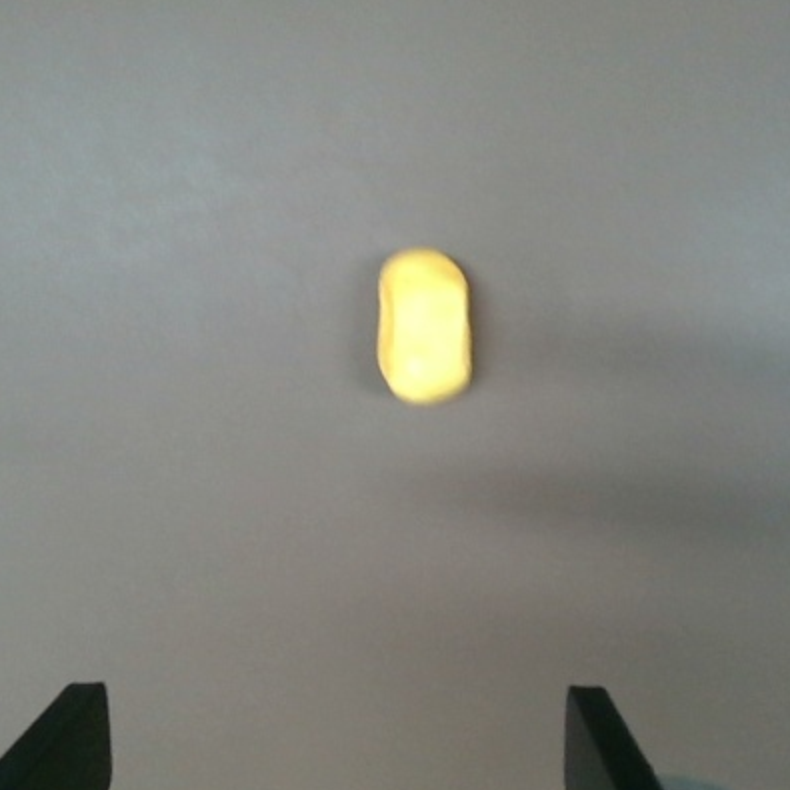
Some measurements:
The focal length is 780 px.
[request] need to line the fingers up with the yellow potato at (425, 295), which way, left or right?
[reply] Right
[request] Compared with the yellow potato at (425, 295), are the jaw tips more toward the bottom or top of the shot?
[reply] Bottom
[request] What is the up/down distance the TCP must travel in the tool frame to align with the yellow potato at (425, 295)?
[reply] Up 0.121 m
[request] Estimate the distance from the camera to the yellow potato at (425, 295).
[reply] Around 0.436 m
